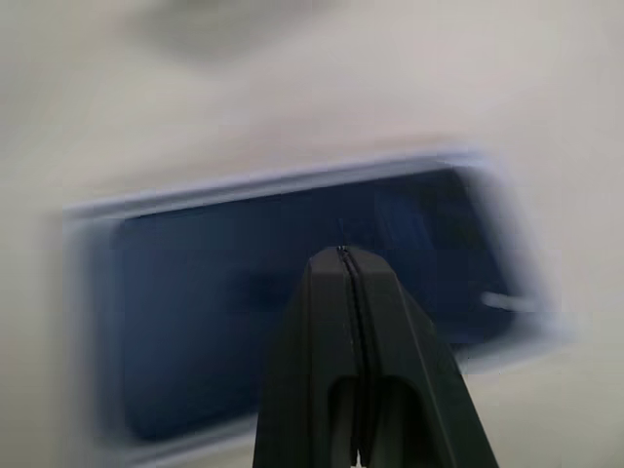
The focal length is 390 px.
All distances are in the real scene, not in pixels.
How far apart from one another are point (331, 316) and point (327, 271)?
0.041 feet

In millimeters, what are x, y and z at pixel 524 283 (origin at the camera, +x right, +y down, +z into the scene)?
(90, 21, 159)

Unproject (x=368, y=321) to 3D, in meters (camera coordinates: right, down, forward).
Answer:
(0.010, 0.015, 0.065)

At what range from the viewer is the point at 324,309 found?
0.215 feet

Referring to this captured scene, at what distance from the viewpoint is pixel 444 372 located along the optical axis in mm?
59

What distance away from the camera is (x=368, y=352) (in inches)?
2.38

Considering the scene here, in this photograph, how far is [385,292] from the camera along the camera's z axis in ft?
0.227

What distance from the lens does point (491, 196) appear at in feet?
0.571

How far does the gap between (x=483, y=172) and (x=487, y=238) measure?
34 millimetres

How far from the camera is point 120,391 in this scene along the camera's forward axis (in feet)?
0.382

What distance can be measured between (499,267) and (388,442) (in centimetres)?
12.2

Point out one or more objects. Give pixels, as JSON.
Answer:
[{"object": "phone", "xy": [245, 292]}]

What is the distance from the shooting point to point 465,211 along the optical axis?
0.554 feet

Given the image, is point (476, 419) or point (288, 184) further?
point (288, 184)

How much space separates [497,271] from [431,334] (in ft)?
0.364

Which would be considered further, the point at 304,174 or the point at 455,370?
the point at 304,174

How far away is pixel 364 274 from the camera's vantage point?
73 millimetres
